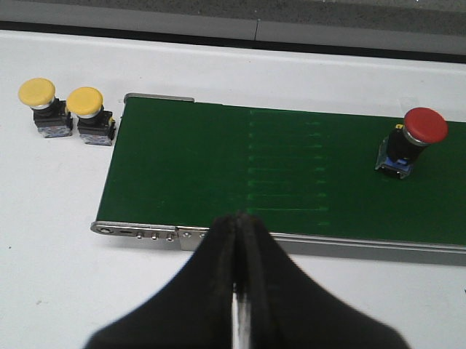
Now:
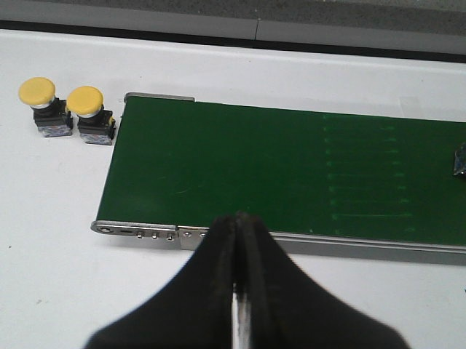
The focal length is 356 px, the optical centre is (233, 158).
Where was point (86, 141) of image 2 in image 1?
[86, 141]
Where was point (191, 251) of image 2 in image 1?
[190, 252]
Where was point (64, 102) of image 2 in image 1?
[64, 102]
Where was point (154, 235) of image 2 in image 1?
[154, 235]
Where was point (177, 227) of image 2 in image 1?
[176, 227]
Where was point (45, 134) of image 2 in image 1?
[45, 135]
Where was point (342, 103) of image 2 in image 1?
[342, 104]
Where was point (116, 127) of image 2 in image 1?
[116, 128]
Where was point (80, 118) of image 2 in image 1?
[80, 118]
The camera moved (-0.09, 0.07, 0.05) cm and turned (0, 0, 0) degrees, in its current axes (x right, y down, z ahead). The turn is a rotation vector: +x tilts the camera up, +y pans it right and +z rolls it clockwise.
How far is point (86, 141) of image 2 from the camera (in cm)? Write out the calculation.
Match in image 1: (86, 141)
Lens distortion: small
Corrected for the turn = (86, 141) rotated by (0, 0, 0) degrees = (86, 141)
Parallax in x = 86 - 86 = 0 px, too small to triangulate
Depth ~ 44.8 cm
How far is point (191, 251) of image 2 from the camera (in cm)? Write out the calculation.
Match in image 1: (190, 252)
Lens distortion: small
Corrected for the turn = (190, 252) rotated by (0, 0, 0) degrees = (190, 252)
Parallax in x = 190 - 191 = -1 px, too small to triangulate
Depth ~ 40.3 cm
